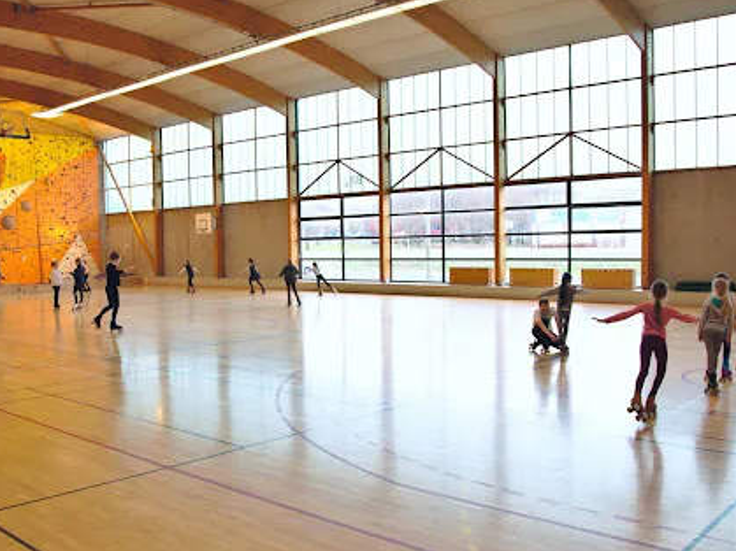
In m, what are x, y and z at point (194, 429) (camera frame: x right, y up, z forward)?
(-1.91, -1.69, 8.29)

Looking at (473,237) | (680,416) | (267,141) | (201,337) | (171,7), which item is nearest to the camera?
(680,416)

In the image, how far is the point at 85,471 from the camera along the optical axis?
22.1 ft

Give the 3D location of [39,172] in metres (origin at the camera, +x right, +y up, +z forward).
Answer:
(-16.81, 5.27, 38.48)

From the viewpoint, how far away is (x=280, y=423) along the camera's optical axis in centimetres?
852

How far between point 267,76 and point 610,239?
14.3 metres

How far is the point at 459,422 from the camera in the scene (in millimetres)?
8539

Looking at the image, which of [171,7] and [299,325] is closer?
[299,325]

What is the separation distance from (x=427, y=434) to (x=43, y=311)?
19.7 metres

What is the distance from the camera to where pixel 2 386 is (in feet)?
35.8

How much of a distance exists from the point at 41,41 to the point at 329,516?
26.5 metres

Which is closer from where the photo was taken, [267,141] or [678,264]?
[678,264]

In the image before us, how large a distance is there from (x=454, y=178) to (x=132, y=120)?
1785 cm

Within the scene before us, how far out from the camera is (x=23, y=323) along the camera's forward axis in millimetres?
20112

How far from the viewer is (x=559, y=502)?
5928 mm

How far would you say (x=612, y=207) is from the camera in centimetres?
2520

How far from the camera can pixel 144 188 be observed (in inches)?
1565

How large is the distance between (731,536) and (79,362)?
1082cm

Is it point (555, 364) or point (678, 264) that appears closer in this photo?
point (555, 364)

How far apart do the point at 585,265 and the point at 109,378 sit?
1824 centimetres

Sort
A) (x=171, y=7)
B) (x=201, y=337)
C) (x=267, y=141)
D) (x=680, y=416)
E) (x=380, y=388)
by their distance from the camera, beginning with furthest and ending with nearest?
(x=267, y=141) > (x=171, y=7) > (x=201, y=337) > (x=380, y=388) > (x=680, y=416)

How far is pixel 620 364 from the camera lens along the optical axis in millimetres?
12364

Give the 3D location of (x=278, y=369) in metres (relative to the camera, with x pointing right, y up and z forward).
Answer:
(-1.43, -1.50, 12.18)
